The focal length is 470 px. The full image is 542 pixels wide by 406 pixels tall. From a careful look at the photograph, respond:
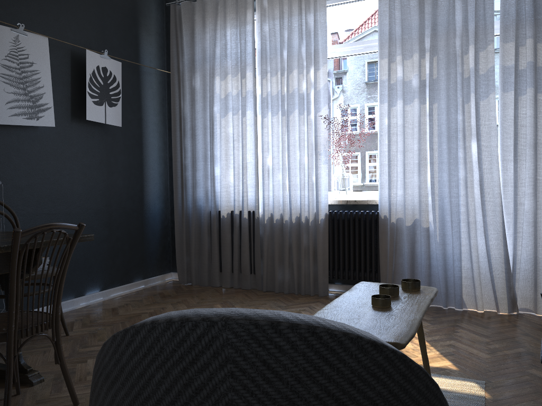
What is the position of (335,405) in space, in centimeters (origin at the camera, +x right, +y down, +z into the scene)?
(7, 20, 47)

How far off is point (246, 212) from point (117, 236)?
119cm

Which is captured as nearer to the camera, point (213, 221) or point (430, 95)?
point (430, 95)

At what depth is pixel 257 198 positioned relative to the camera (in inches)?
169

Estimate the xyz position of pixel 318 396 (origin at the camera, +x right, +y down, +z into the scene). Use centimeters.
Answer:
(5, 18, 46)

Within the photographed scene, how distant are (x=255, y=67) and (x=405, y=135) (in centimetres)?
175

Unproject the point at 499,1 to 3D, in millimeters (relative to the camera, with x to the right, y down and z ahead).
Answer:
(1837, -1676, 3765)

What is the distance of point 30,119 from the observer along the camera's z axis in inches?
132

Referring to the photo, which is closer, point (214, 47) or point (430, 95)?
point (430, 95)

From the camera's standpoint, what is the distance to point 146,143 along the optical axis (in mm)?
4615

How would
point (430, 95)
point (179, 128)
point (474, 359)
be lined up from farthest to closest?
point (179, 128)
point (430, 95)
point (474, 359)

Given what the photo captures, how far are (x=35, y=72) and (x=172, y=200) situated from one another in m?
1.91

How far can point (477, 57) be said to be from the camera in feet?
11.3

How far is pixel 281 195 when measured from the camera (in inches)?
166

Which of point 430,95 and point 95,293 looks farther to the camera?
point 95,293

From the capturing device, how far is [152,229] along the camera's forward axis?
15.4ft

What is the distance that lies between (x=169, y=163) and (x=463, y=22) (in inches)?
119

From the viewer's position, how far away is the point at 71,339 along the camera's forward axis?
3002mm

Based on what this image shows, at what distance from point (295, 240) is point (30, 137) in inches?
88.6

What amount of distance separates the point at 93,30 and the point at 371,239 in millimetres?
2958

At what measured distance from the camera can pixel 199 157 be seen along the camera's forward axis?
4.60 metres

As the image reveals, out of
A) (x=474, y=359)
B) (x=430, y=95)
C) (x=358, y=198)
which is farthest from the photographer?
(x=358, y=198)

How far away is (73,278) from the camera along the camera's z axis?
12.5ft
